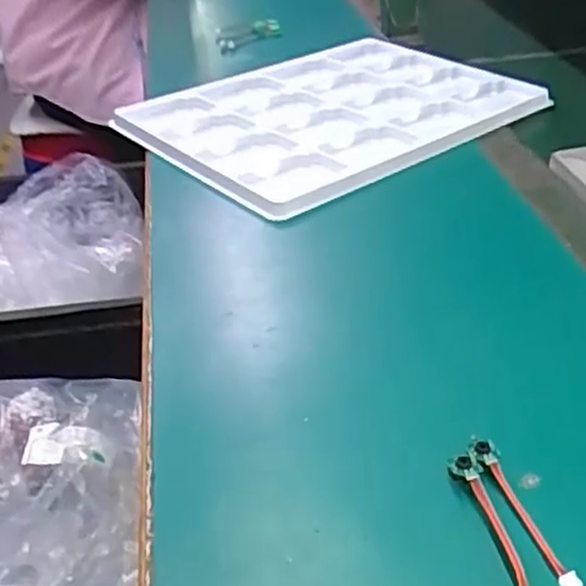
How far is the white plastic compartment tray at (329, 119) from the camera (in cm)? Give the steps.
Endpoints: (110, 125), (551, 100)
Real size ≈ 45.9 cm
Size in the image = √((551 - 110)² + (125 - 100)²) = 442 px
Focal length ≈ 740 px
Depth = focal length × real size / size in the image = 740 × 45.9 / 442 = 76.8 cm
